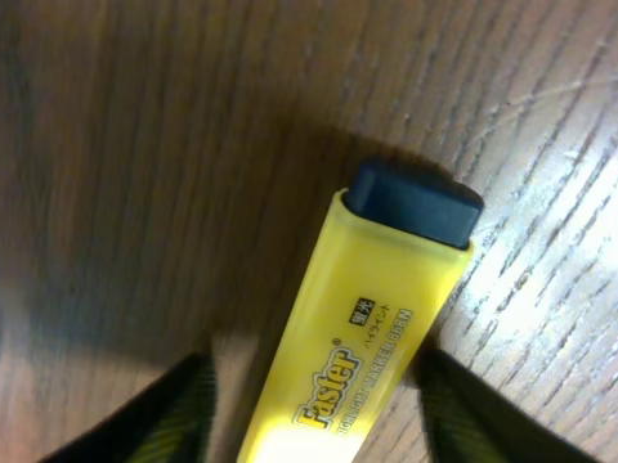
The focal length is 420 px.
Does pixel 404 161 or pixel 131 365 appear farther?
pixel 131 365

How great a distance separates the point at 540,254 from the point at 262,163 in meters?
0.057

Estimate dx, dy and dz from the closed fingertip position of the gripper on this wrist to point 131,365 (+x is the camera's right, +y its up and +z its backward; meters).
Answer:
(-0.044, 0.002, -0.008)

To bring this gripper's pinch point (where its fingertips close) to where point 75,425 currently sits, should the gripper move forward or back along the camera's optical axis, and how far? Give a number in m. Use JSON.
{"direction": "forward", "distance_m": 0.018}

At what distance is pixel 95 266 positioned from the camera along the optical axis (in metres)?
0.091

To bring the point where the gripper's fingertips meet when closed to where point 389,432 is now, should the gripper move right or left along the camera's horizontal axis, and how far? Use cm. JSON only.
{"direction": "right", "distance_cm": 1.9}

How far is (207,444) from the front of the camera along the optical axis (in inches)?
4.08

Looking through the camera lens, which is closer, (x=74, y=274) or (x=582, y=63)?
(x=582, y=63)

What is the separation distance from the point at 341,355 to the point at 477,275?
0.106ft

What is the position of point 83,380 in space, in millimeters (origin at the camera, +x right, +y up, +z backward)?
(-57, -38, -106)

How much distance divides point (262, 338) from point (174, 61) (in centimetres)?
6.1

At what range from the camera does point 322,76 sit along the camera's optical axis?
7.2 cm

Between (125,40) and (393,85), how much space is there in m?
0.047

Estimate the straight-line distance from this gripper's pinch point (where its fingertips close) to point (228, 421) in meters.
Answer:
0.029

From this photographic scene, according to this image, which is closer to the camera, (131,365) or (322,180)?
(322,180)

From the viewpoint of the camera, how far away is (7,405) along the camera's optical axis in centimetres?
11.2

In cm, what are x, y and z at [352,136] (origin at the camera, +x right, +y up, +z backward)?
(0.8, 1.7, -7.5)

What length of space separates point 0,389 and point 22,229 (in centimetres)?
5.0

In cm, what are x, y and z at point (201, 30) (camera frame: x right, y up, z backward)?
(-1.8, 3.4, -7.0)

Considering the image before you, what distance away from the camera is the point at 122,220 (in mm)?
86

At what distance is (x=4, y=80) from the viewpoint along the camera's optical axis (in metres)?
0.076

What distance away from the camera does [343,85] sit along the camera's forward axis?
0.072 metres

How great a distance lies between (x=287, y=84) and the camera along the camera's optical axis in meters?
0.073

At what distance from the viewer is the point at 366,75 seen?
0.071m
